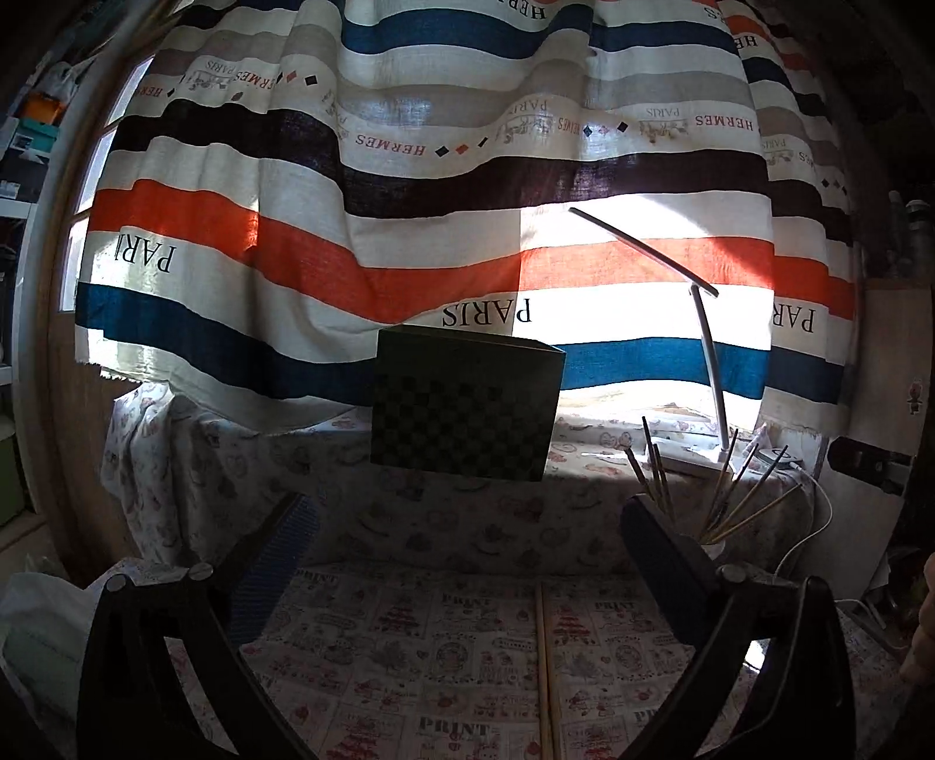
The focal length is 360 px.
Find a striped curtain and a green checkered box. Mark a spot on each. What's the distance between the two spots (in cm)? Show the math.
Striped curtain: at (409, 234), depth ≈ 36.3 cm
Green checkered box: at (464, 403), depth ≈ 33.0 cm
Difference across the image ≈ 19.1 cm
Depth difference = 36.3 − 33.0 = 3.3 cm
Straight-line distance = √(difference across the image² + depth difference²) = √(19.1² + 3.3²) = 19.4 cm
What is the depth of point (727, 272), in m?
0.353
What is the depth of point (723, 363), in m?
0.384
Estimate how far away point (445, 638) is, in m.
0.281
